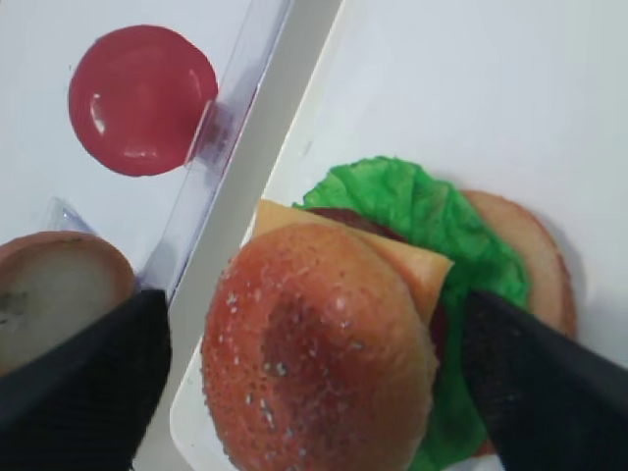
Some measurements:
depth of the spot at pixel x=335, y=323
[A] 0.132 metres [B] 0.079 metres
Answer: [A] 0.132 metres
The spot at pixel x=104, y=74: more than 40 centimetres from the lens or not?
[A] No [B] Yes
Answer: [A] No
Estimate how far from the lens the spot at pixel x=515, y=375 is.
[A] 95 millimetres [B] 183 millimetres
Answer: [A] 95 millimetres
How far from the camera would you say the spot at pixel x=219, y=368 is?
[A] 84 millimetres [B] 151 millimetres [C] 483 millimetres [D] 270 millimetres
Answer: [B] 151 millimetres
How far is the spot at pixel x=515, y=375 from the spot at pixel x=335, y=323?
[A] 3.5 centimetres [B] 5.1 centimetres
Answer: [B] 5.1 centimetres
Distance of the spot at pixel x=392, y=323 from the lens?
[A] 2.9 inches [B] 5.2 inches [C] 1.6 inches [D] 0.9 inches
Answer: [B] 5.2 inches
